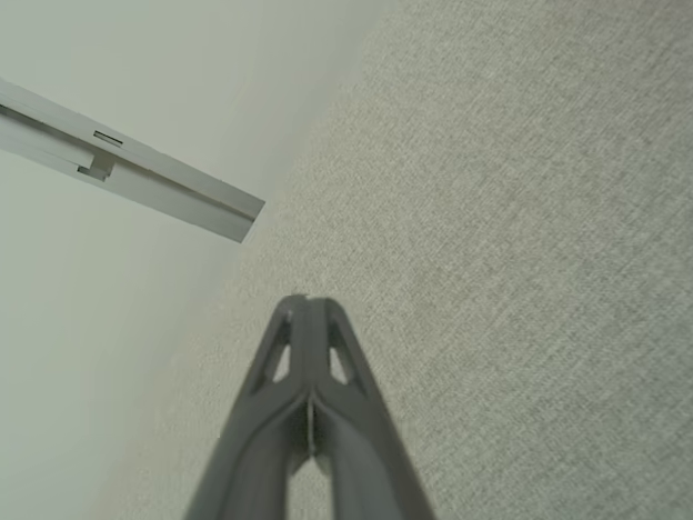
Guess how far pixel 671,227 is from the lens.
157 millimeters or so.
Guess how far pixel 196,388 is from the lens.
433 millimeters or so.
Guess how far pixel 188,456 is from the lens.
382 millimeters or so.
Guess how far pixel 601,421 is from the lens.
153 millimeters or so.
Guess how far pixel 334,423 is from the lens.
74 millimeters or so.
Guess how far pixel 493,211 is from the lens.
213 millimeters or so.
